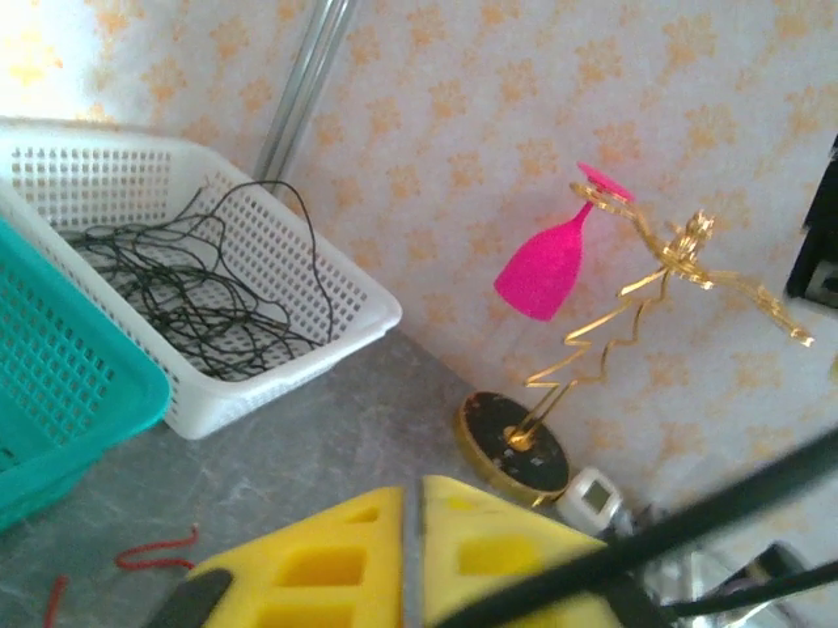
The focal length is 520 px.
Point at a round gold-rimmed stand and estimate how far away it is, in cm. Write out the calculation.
Pixel: (530, 471)
Opposite edges: (463, 403), (559, 494)
Size in pixels = sqrt((559 - 463)**2 + (494 - 403)**2) = 132 px
Physical size ~ 14.6 cm
Distance from the camera = focal length * physical size / size in pixels = 520 * 14.6 / 132 = 57.5 cm
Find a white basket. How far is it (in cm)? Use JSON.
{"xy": [85, 177], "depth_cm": 51.8}
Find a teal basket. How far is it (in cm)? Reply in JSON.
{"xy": [83, 389], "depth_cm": 33.3}
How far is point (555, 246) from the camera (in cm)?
57.6
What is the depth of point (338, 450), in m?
0.489
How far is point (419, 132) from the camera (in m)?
0.696
